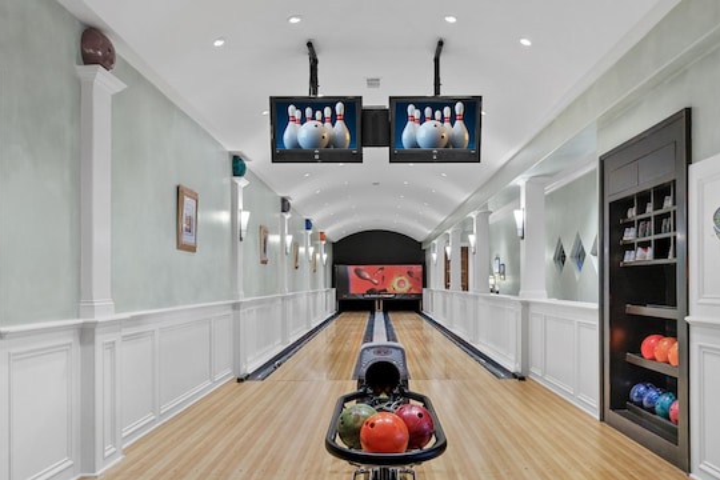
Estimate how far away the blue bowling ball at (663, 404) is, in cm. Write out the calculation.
Edge pixels: (669, 392), (659, 416)
Physical size: about 21.1 cm
Size in the image = sqrt((669 - 659)^2 + (416 - 392)^2) = 26 px
Focal length: about 590 px
Distance = focal length * physical size / size in the image = 590 * 21.1 / 26 = 478.8 cm
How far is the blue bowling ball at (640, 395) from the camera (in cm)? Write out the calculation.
Edge pixels: (644, 382), (633, 404)
Physical size: about 20.9 cm
Size in the image = sqrt((644 - 633)^2 + (404 - 382)^2) = 25 px
Distance = focal length * physical size / size in the image = 590 * 20.9 / 25 = 493.2 cm
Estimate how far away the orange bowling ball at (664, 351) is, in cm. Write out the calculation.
Edge pixels: (667, 336), (658, 362)
Physical size: about 20.8 cm
Size in the image = sqrt((667 - 658)^2 + (362 - 336)^2) = 28 px
Distance = focal length * physical size / size in the image = 590 * 20.8 / 28 = 438.3 cm
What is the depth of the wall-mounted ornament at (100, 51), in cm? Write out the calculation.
Edge pixels: (86, 27), (111, 70)
Physical size: about 34.2 cm
Size in the image = sqrt((111 - 86)^2 + (70 - 27)^2) = 50 px
Distance = focal length * physical size / size in the image = 590 * 34.2 / 50 = 403.6 cm
